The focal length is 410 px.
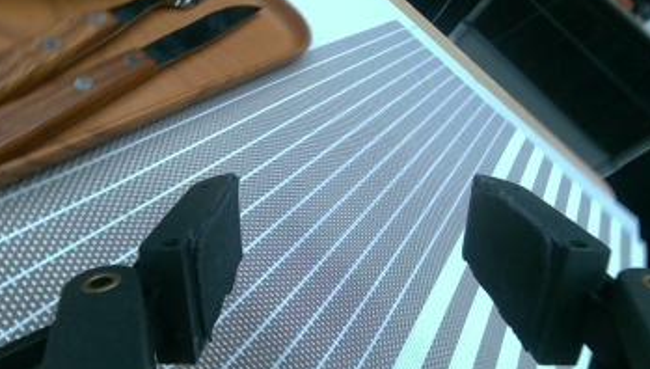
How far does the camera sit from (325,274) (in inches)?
6.89

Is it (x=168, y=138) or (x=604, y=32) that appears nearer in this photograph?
(x=168, y=138)

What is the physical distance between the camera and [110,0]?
20.6 centimetres

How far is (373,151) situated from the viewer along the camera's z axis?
0.799ft

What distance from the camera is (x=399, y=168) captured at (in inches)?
9.71

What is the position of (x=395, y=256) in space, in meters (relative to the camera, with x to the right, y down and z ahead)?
(0.035, 0.036, 0.202)

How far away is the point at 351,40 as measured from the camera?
0.315 meters

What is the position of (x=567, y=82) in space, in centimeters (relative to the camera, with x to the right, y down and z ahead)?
(87.9, -36.8, 147.8)

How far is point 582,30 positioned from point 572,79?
163 millimetres

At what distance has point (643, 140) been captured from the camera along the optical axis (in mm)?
1366

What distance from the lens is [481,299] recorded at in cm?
21.5

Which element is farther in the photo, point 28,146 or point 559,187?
point 559,187

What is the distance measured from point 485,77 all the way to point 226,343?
15.63 inches

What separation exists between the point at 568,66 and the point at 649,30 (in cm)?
54.2

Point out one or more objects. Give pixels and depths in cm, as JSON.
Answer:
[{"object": "striped placemat", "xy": [364, 183], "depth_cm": 22.3}, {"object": "knife", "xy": [103, 73], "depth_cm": 16.4}]

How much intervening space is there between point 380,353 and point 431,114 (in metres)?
0.193

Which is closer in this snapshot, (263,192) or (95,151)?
(95,151)

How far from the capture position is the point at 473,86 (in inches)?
15.08
